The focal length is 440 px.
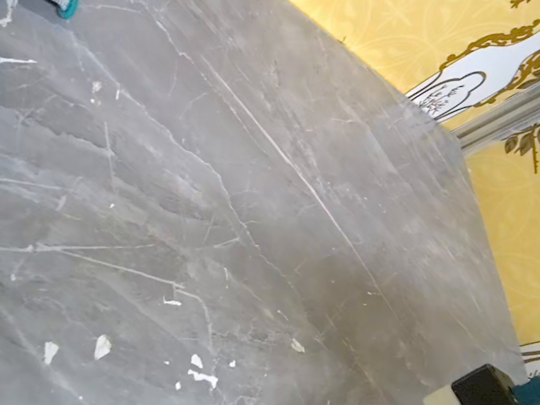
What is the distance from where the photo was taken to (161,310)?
10.19 inches

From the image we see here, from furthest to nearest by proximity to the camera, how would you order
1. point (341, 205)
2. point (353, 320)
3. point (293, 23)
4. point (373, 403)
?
1. point (293, 23)
2. point (341, 205)
3. point (353, 320)
4. point (373, 403)

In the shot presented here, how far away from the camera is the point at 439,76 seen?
2.613 ft

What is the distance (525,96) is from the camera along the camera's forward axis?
2.812ft

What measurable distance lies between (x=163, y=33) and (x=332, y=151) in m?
0.22

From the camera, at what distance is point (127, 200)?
0.27 m

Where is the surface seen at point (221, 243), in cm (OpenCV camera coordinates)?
(-3.8, 3.0, 32.2)

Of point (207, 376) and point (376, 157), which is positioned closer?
point (207, 376)

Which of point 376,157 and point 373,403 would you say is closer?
point 373,403

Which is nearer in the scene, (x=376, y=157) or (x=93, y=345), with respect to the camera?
(x=93, y=345)

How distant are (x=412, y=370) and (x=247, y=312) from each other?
223 mm

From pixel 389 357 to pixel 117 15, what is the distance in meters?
0.37

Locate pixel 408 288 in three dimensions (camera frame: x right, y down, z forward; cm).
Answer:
(14.8, 9.3, 51.2)

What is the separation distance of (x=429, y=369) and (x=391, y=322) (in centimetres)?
6.9

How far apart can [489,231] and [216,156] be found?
65.8cm

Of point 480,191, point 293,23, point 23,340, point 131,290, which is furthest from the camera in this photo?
point 480,191

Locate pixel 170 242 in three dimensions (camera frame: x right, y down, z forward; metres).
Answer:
(-0.069, 0.026, 0.288)

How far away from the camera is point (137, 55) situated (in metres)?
0.34

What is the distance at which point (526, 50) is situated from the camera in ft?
2.56

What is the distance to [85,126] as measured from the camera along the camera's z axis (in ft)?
0.90

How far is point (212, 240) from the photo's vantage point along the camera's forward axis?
31.7 centimetres

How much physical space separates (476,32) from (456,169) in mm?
191

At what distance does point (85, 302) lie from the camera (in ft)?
0.74
